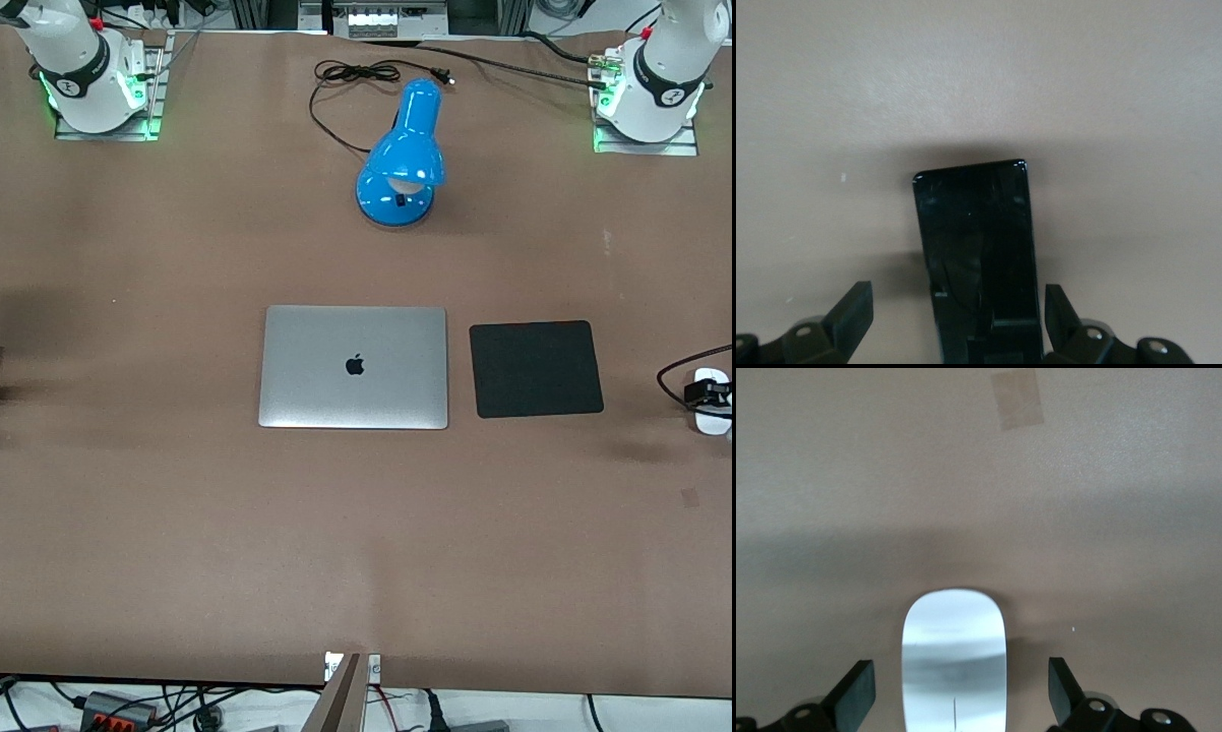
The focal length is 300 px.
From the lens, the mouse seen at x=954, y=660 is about 6 inches away.
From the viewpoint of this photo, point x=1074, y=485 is 6 inches away.
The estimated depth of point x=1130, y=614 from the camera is 7 inches.
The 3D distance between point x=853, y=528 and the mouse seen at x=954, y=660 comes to 4 inches.
